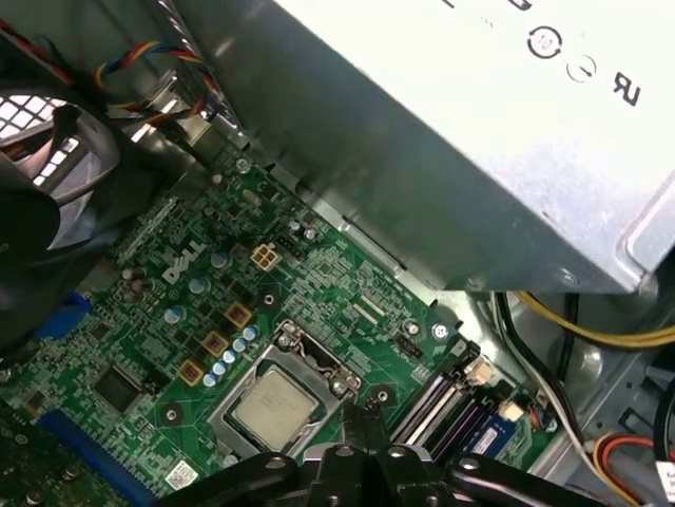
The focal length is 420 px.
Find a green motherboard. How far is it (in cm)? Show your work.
Pixel: (193, 296)
Edge pixels: (138, 480), (340, 233)
Size in pixels = sqrt((340 - 138)^2 + (480 - 233)^2) = 319 px
True size ≈ 15.8 cm
Distance = focal length * true size / size in pixels = 420 * 15.8 / 319 = 20.8 cm
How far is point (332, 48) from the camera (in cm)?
7.7
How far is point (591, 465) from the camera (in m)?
0.195
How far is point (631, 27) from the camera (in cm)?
7.7
